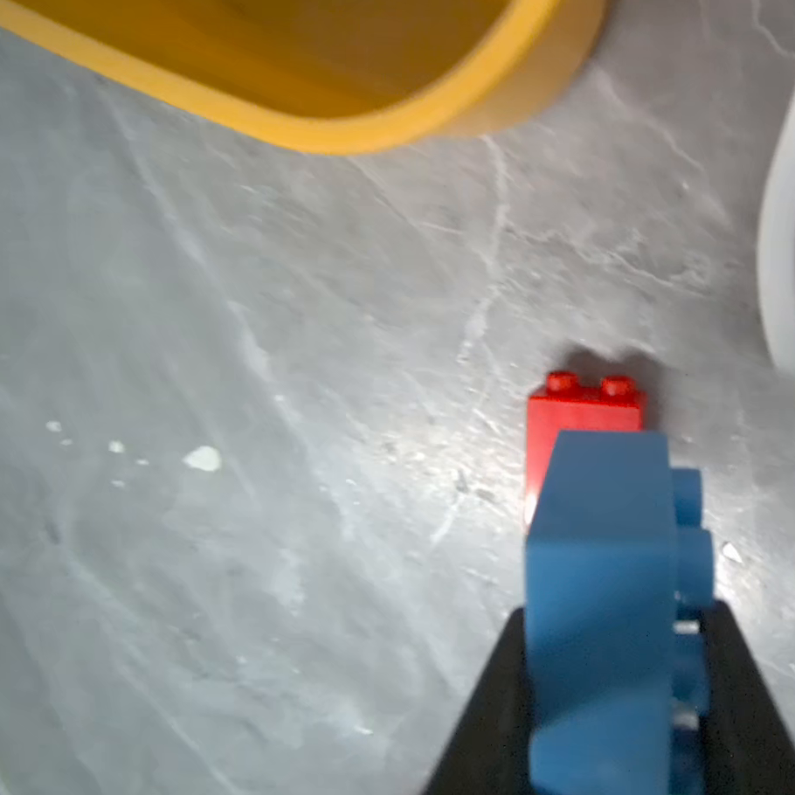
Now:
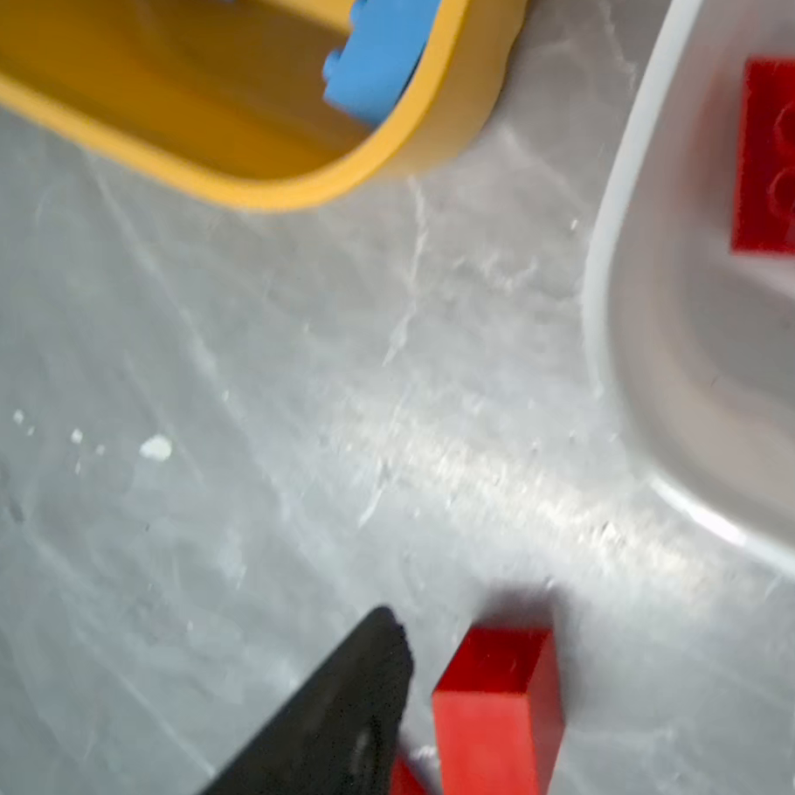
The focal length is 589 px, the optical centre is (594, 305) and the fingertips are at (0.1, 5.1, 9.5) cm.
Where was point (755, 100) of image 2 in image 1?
out of view
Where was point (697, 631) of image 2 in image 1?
out of view
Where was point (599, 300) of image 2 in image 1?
[786, 267]
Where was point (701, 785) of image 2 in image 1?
out of view
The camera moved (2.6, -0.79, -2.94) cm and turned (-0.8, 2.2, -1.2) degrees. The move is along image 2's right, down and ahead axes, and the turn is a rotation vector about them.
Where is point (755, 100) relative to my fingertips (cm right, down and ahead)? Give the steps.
In image 1: out of view, so can't triangulate
Estimated depth ≈ 15.6 cm
Right of the camera ≈ 4.3 cm
Down from the camera ≈ -5.0 cm
From the fingertips = (right, down, depth) - fingertips = (4.3, -5.0, 15.6) - (0.1, 5.1, 9.5) = (4.2, -10.1, 6.1) cm
Between the fingers? no
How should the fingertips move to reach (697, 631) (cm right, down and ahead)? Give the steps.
In image 1: out of view, so can't triangulate
Estimated depth ≈ 19.9 cm
Right of the camera ≈ 3.5 cm
Down from the camera ≈ 10.3 cm
From the fingertips = (right, down, depth) - fingertips = (3.5, 10.3, 19.9) - (0.1, 5.1, 9.5) = (3.4, 5.2, 10.4) cm
Between the fingers? no
